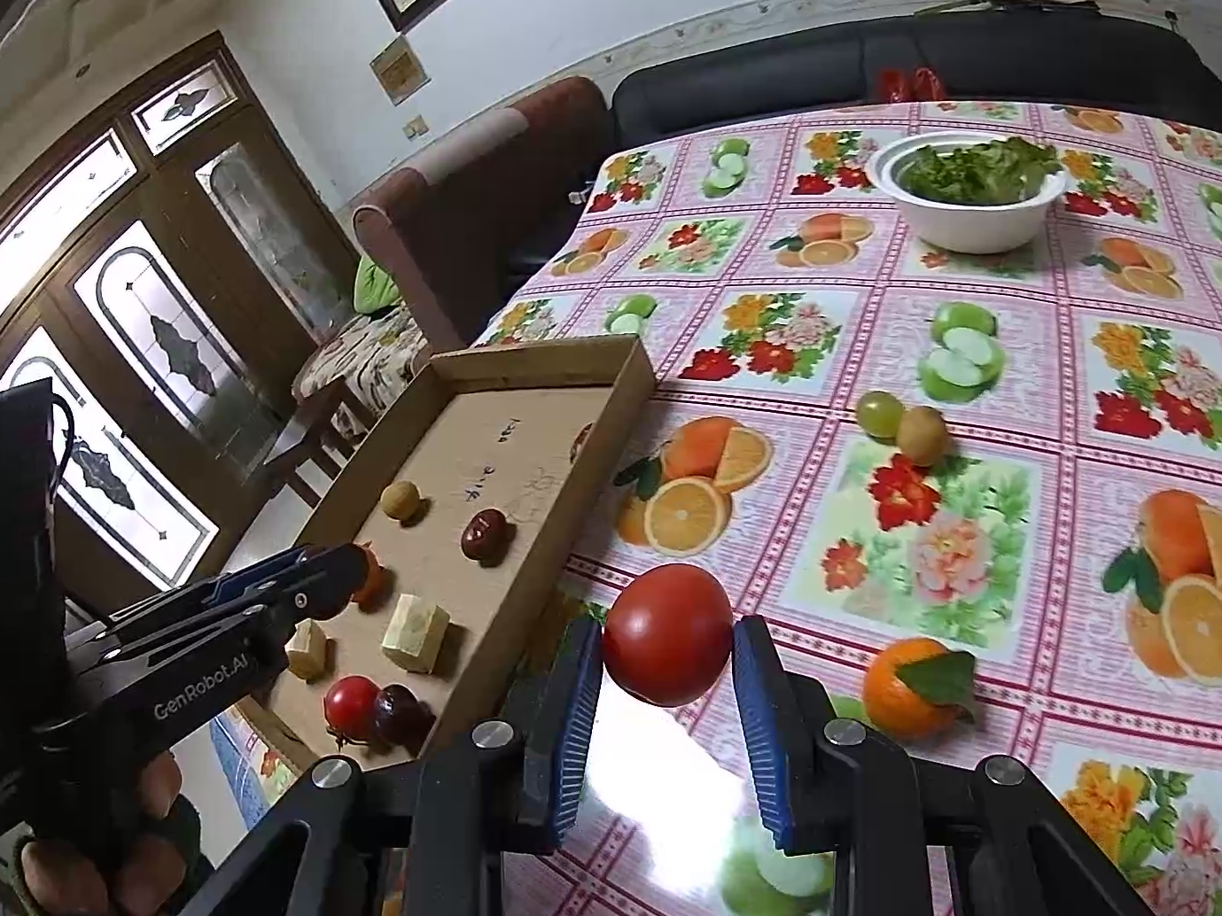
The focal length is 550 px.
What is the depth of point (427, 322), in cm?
138.8
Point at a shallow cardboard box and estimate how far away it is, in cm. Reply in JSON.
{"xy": [483, 430], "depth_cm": 37.4}
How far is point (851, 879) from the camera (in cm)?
4.8
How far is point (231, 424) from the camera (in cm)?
230.5
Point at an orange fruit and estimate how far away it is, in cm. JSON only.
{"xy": [897, 710], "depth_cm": 14.7}
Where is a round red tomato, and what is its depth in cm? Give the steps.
Location: (671, 625)
Endpoints: (617, 599), (722, 668)
Size in pixels = sqrt((722 - 617)**2 + (668 - 599)**2) = 126 px
True size ~ 2.9 cm
Distance from the camera = focal length * true size / size in pixels = 550 * 2.9 / 126 = 12.7 cm
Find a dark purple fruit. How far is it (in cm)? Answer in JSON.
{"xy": [400, 718], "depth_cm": 21.4}
